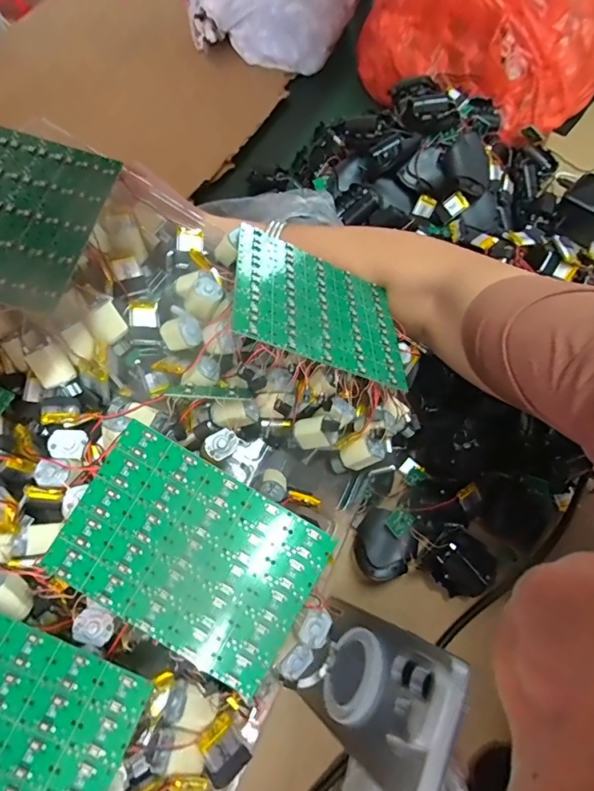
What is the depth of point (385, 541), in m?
0.382
